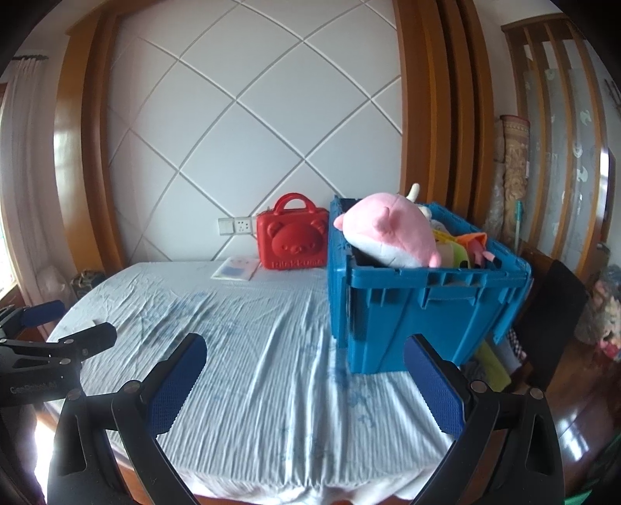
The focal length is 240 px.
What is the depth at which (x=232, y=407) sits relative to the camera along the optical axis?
0.429m

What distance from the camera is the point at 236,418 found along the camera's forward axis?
40.4 cm

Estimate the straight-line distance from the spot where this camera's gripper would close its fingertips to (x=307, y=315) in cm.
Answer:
60.1

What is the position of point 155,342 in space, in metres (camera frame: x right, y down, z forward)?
(-0.441, 0.228, 0.580)

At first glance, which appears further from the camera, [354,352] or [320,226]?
[320,226]

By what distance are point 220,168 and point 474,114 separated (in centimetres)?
123.6

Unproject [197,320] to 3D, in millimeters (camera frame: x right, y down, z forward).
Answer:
(-340, 173, 689)

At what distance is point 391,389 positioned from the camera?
0.463 m

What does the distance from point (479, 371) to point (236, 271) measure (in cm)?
103.7

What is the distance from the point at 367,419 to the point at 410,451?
11.8cm

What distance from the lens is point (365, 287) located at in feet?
1.174

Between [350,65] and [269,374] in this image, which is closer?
[269,374]

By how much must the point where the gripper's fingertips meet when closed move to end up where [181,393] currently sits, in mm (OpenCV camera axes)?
(-53, 17, -49)

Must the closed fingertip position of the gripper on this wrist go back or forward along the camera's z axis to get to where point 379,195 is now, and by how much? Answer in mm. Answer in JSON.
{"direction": "forward", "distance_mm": 231}

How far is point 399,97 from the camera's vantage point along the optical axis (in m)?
0.839

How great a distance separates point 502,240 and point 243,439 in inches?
56.99

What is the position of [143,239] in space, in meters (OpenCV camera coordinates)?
(-0.895, -0.146, 1.097)

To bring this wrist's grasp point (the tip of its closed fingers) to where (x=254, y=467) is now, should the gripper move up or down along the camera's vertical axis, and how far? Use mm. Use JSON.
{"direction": "down", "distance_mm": 327}

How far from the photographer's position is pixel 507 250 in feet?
1.297

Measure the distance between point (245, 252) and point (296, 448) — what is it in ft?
3.111

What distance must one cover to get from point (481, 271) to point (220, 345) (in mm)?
634

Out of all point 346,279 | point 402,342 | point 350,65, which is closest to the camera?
point 346,279

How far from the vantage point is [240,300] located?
790 millimetres

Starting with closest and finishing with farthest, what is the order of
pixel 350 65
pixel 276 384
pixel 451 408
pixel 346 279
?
pixel 451 408 → pixel 346 279 → pixel 276 384 → pixel 350 65

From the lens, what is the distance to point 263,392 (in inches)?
18.47

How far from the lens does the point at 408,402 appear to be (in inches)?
16.65
